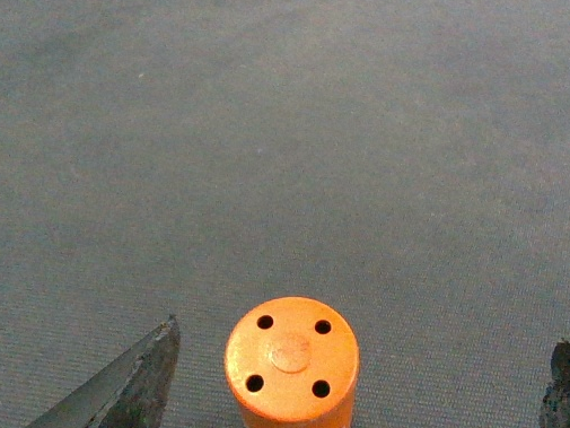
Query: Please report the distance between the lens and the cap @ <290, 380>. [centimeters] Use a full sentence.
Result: The depth of the cap @ <290, 380> is 14.2 centimeters.
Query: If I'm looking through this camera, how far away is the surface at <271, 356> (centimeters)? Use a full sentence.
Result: Relative to the camera, the surface at <271, 356> sits at a depth of 14.9 centimeters.
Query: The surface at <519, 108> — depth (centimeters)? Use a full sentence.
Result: The depth of the surface at <519, 108> is 41.1 centimeters.
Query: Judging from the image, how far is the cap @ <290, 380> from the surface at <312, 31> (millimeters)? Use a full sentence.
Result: The Euclidean distance from the cap @ <290, 380> to the surface at <312, 31> measures 501 millimeters.
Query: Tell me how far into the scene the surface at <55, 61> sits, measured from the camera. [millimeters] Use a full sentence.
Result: The surface at <55, 61> appears at a camera distance of 516 millimeters.
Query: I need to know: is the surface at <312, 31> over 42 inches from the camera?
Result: No.
